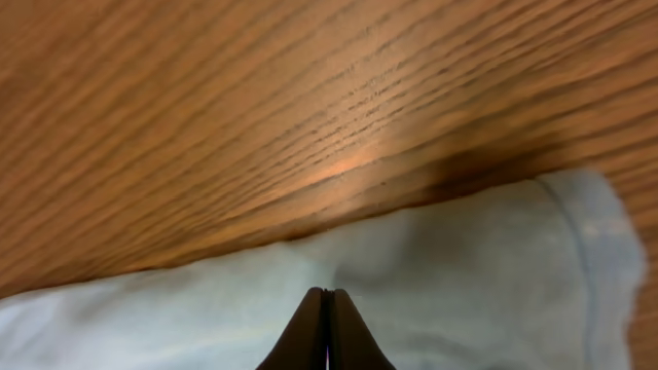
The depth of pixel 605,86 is twelve centimetres.
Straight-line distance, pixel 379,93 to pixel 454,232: six centimetres.
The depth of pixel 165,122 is sixteen centimetres.
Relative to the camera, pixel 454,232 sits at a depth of fourteen centimetres.
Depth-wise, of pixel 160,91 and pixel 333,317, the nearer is pixel 333,317.
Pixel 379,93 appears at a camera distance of fourteen centimetres.
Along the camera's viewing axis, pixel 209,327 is seventeen centimetres out.
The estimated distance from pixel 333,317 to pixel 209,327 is twelve centimetres.
